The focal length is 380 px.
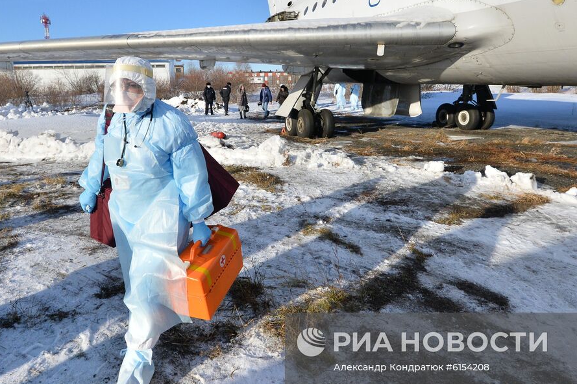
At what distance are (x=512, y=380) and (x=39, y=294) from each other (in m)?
3.25

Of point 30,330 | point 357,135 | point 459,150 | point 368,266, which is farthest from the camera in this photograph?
point 357,135

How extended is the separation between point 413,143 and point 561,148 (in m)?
3.03

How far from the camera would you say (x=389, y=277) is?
127 inches

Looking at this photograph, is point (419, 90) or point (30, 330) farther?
point (419, 90)

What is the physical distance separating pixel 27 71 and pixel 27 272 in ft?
144

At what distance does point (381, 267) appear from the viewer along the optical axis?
3.38m

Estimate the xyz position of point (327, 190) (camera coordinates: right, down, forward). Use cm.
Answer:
(56, -5, 544)

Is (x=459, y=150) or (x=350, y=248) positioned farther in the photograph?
(x=459, y=150)

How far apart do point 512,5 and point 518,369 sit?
558 centimetres

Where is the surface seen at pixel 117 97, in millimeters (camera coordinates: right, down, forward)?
(-908, -510, 1971)

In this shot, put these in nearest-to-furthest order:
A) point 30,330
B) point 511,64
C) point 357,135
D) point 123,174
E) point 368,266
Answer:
point 123,174, point 30,330, point 368,266, point 511,64, point 357,135

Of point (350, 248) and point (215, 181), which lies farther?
point (350, 248)

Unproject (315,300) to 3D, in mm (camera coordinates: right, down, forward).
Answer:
(203, 783, 2915)

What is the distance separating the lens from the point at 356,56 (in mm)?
7921

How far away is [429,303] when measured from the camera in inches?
112

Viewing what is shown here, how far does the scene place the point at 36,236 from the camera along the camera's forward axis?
4.04 metres

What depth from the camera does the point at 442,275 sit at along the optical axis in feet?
10.7

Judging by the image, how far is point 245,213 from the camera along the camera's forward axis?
4.59 metres

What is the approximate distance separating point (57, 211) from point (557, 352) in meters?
5.14

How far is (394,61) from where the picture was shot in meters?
8.20

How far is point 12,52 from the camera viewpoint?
7.94 m

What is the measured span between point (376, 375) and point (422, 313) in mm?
682
